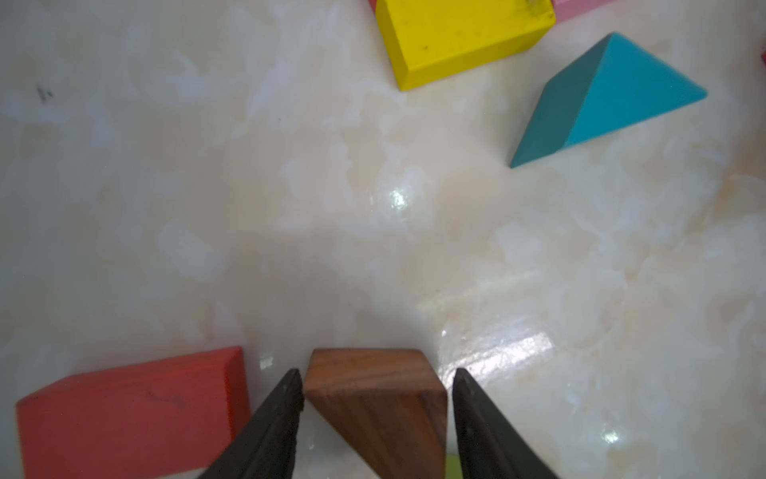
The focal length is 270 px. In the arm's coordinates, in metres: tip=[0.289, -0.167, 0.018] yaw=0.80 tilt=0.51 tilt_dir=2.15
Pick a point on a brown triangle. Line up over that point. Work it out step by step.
Brown triangle: at (372, 398)
Going straight down, the gripper lands at: (379, 385)
Gap right in the picture ≈ -0.004 m
Gap up in the picture ≈ 0.004 m
Picture right, in the arm's axes = (cos(yaw), sin(yaw)) = (cos(0.80), sin(0.80)) = (0.697, 0.717)
Picture up, in the arm's axes = (-sin(yaw), cos(yaw)) = (-0.717, 0.697)
Move = gap right * picture right + gap up * picture up = -0.004 * (0.697, 0.717) + 0.004 * (-0.717, 0.697) = (-0.006, 0.000) m
Goal = tip + move = (0.289, -0.167) + (-0.006, 0.000) = (0.283, -0.167) m
Length of the move = sqrt((-0.006)^2 + 0.000^2) = 0.006 m
Lined up before the move (within 0.02 m)? 0.006 < 0.02, so yes
